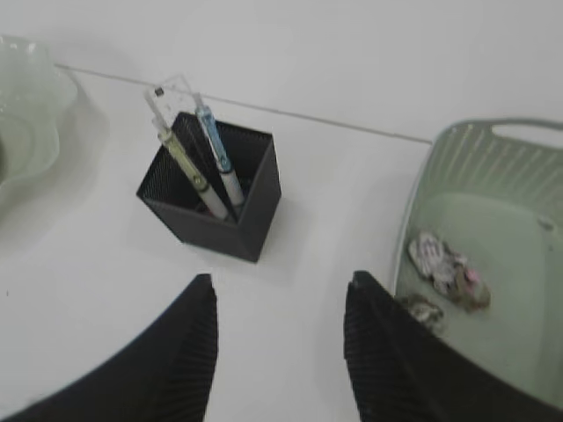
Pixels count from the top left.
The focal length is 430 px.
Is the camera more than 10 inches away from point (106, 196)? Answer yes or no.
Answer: yes
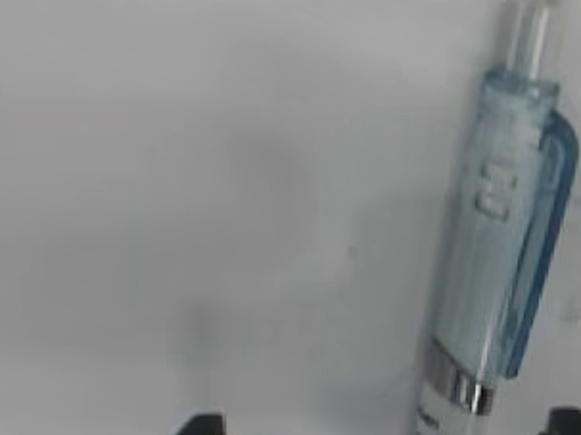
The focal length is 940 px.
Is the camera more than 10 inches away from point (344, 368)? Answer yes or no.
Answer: no
